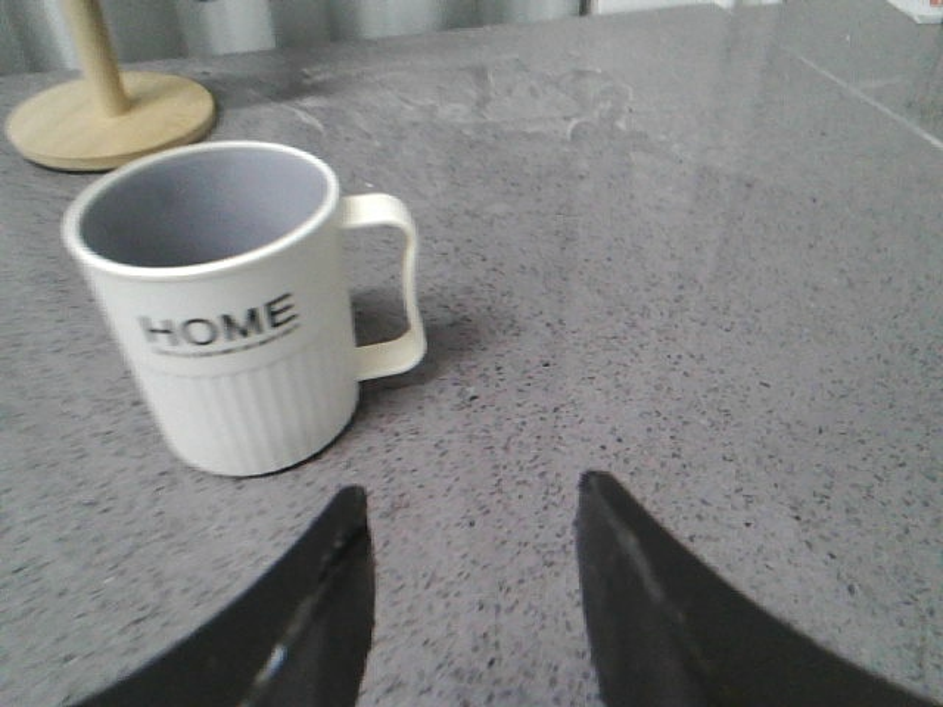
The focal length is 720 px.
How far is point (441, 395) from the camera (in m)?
0.287
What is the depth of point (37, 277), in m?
0.355
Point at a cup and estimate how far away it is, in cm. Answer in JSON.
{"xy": [208, 251], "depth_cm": 26.5}
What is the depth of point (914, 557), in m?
0.228
